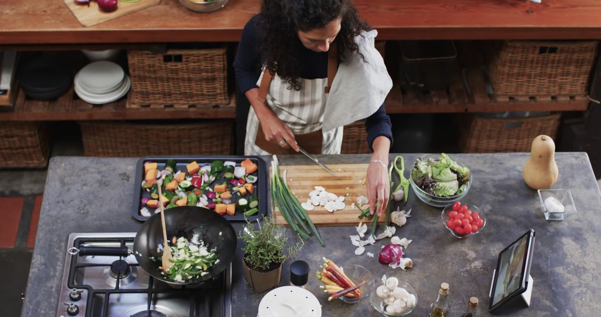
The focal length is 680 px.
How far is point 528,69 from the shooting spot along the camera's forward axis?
379 cm

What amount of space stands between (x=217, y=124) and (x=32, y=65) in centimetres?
110

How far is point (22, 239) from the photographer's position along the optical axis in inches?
152

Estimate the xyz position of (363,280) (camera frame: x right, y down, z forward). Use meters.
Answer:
(0.22, 0.44, 2.42)

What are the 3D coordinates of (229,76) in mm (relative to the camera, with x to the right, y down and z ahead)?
(-408, -472, 3906)

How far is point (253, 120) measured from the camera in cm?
308

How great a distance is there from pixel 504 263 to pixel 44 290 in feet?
5.30

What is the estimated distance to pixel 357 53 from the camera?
2.56 meters

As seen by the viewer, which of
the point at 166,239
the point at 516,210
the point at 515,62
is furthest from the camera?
the point at 515,62

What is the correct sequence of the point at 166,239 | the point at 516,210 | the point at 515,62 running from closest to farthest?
1. the point at 166,239
2. the point at 516,210
3. the point at 515,62

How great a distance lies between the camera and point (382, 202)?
2551mm

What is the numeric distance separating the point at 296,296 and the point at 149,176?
84 cm

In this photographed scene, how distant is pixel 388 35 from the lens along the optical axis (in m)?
3.51

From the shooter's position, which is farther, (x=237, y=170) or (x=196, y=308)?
(x=237, y=170)

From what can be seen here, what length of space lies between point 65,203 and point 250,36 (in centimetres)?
97

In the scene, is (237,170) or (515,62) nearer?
(237,170)

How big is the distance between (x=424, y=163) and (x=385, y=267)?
0.49 meters

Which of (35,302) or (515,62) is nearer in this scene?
(35,302)

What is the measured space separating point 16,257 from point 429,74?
8.29 ft

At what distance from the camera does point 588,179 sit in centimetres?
285

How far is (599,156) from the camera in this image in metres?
4.11

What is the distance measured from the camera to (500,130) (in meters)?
4.13

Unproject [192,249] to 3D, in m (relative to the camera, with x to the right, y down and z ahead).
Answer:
(-0.38, 0.32, 2.39)
